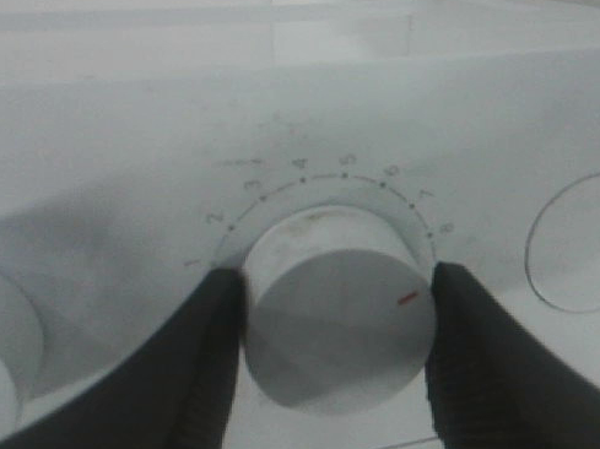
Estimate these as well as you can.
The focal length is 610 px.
If the picture were rotated 270 degrees clockwise, would the numbered dial appear below or above the round flush button at column 593, row 239? below
Is the round flush button at column 593, row 239 closest to the right or left edge of the photo? right
Moving your eyes upward from the bottom of the picture, which do you hit first: the round flush button at column 593, row 239 or the numbered dial? the numbered dial
